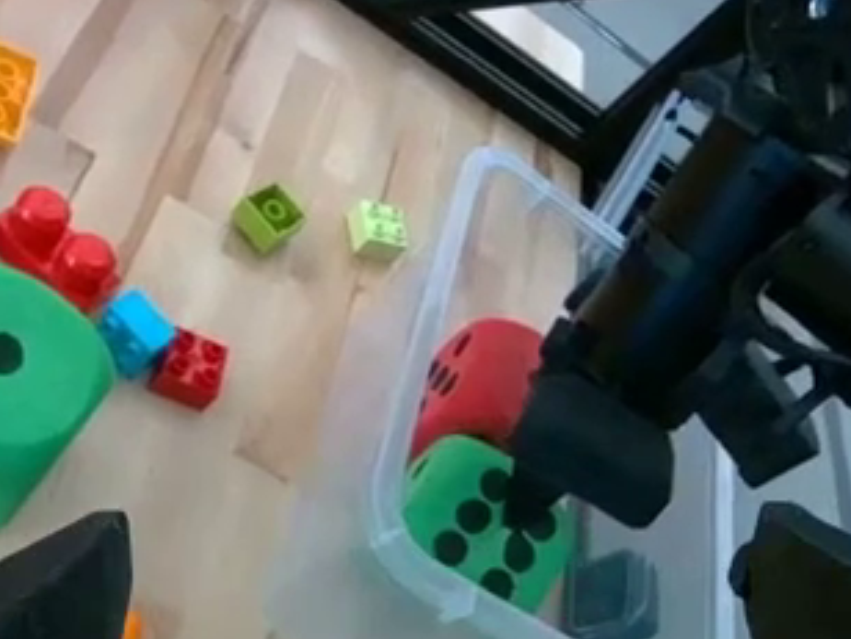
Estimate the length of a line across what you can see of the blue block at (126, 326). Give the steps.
True span: about 3.3 cm
Edge pixels: (109, 307), (156, 359)
Span in the image = sqrt((156 - 109)^2 + (359 - 307)^2) = 70 px
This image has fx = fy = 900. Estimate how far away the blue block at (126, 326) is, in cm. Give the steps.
Depth = focal length * true span / span in the image = 900 * 3.3 / 70 = 42.4 cm
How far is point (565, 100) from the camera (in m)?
0.81
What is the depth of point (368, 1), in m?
0.71
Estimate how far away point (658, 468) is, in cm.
32.7
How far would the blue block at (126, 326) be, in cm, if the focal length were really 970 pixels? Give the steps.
Depth = focal length * true span / span in the image = 970 * 3.3 / 70 = 45.7 cm
